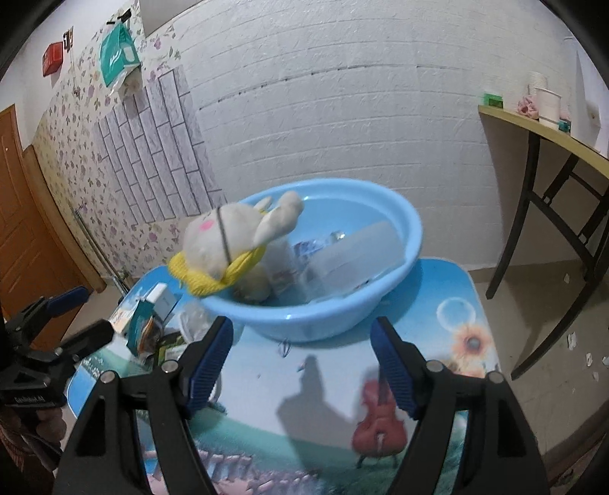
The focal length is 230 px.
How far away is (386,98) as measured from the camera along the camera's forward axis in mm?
502

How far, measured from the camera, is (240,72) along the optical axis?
508mm

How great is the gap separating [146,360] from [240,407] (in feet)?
0.522

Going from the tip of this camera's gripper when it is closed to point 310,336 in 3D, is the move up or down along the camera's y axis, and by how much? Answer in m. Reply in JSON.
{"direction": "down", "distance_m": 0.038}

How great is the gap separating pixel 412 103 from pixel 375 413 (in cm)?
69.4

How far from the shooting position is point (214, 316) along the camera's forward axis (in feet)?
0.801

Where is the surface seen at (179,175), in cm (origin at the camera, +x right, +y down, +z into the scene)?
(-46.6, -31.1, 76.6)

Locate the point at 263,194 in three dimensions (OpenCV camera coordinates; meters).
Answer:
(-0.057, -0.093, 0.334)

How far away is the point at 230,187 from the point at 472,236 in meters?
0.911

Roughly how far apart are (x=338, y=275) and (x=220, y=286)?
8.7cm

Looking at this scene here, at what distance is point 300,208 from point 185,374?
139 mm

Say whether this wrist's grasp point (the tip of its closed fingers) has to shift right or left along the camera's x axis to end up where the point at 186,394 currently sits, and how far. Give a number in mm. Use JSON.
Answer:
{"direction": "left", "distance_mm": 39}

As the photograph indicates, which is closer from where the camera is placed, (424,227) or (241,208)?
(241,208)

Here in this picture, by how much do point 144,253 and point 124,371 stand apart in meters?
1.122

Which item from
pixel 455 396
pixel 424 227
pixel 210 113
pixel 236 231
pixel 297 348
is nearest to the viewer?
pixel 455 396

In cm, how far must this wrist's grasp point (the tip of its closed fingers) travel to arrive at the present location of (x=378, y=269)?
6.1

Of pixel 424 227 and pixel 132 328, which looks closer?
pixel 132 328

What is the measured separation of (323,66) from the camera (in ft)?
1.557

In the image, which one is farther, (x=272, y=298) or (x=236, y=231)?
(x=272, y=298)

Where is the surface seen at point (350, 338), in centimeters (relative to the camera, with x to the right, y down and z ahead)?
(5.0, 8.3, 22.4)

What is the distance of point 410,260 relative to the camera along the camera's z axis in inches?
6.36

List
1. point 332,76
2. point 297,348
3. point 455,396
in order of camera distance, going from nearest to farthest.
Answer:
point 455,396
point 297,348
point 332,76

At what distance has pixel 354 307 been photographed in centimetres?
14.4

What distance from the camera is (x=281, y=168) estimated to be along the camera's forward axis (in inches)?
27.54

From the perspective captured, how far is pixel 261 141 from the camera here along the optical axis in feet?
2.127

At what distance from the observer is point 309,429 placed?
15.6 cm

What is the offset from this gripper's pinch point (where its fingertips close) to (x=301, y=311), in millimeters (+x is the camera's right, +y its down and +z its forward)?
(-2, -2, 15)
